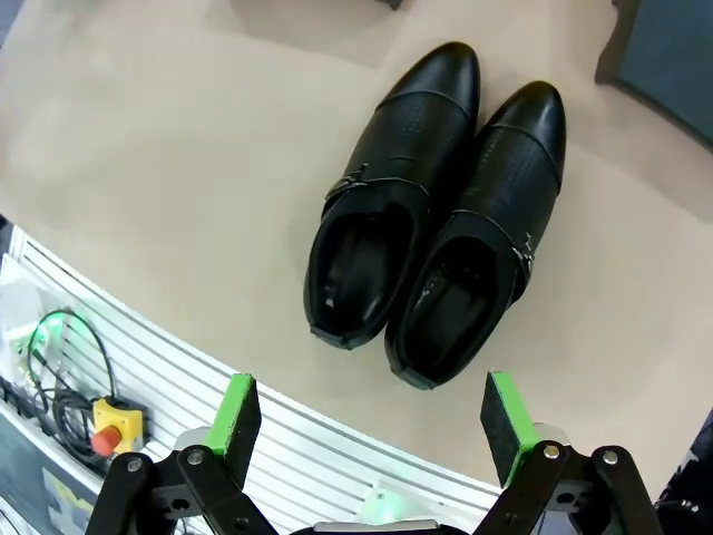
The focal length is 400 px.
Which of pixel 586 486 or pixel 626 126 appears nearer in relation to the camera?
pixel 586 486

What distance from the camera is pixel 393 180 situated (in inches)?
10.24

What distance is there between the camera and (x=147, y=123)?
385mm

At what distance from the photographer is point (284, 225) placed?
36.7 centimetres

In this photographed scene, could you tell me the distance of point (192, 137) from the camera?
1.237 feet

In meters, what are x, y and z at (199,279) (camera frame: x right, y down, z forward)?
(-0.158, 0.004, 0.384)

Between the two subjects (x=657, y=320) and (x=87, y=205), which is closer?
(x=657, y=320)

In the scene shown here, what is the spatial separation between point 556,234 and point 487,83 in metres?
0.15

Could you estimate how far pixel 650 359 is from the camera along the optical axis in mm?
319

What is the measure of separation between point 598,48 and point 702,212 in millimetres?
196

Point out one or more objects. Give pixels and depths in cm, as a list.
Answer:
- emergency-stop button [109, 424]: 51.2 cm
- shoes [429, 223]: 25.9 cm

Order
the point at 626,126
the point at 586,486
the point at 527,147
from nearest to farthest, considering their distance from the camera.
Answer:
the point at 586,486 → the point at 527,147 → the point at 626,126

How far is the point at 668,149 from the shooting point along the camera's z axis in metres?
0.30

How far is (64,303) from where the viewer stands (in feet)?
1.92

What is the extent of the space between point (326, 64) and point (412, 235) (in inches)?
8.34

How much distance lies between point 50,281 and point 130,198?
38.5cm

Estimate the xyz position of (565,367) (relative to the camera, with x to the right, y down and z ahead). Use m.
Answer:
(0.193, 0.085, 0.334)

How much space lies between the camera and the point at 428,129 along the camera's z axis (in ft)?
0.94
